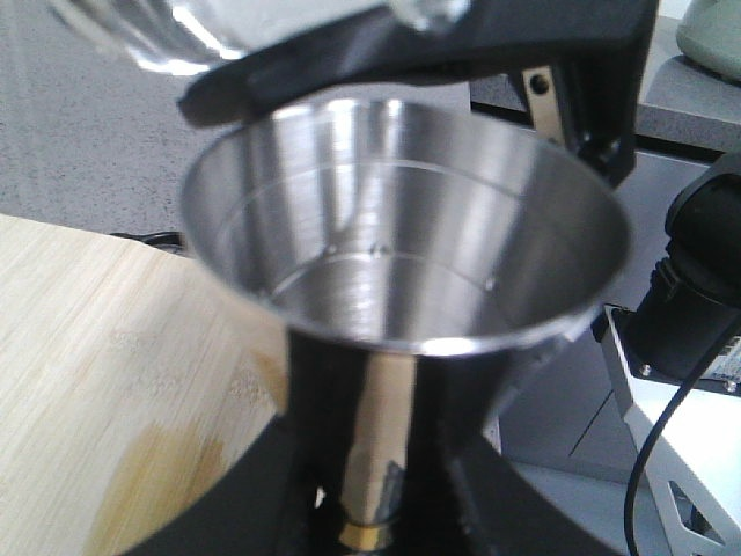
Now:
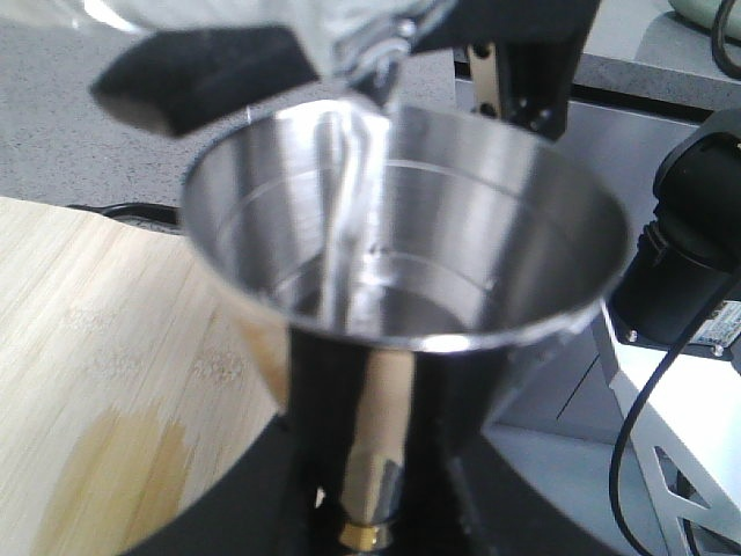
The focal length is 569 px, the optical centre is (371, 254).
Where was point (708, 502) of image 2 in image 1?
[722, 538]
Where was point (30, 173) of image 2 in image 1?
[74, 202]
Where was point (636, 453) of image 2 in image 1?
[651, 492]
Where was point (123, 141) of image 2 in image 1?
[160, 174]
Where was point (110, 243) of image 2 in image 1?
[151, 269]
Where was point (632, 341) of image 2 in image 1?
[646, 375]
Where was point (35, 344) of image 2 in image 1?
[83, 362]
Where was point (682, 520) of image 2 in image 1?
[696, 555]
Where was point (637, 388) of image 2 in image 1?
[651, 421]
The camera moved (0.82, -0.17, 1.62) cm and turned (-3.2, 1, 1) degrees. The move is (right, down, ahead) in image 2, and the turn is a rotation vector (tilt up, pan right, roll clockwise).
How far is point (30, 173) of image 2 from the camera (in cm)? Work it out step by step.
In image 1: (74, 202)
Lens distortion: small
With the camera's turn undone = (74, 202) rotated by (3.2, -1, -1) degrees = (58, 174)
Disparity in x = 58 - 30 = 28 px
Pixels from centre = 58 - 371 = -313 px
Depth = (focal length * move right - pixels from centre * move ahead) / disparity = (569 * 0.82 - (-313) * 1.62) / 28 = (466.58 - (-507.06)) / 28 = 973.64 / 28 = 34.8 cm
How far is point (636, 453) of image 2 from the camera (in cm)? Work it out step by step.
In image 1: (651, 492)
Lens distortion: small
With the camera's turn undone = (651, 492) rotated by (3.2, -1, -1) degrees = (637, 449)
Disparity in y = 449 - 453 = -4 px, too small to triangulate
Estimated depth ~ 50.1 cm
